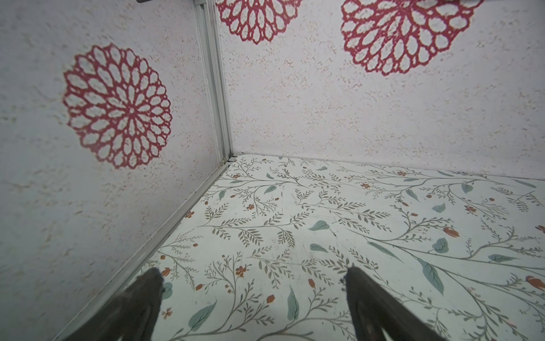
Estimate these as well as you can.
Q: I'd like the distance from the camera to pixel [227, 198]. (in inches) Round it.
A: 14 in
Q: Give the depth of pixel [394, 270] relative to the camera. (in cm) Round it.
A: 22 cm
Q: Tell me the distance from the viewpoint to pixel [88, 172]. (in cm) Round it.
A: 26 cm
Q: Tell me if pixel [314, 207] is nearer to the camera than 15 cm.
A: No
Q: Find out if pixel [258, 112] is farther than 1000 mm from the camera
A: No
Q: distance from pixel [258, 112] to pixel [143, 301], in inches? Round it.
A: 19 in
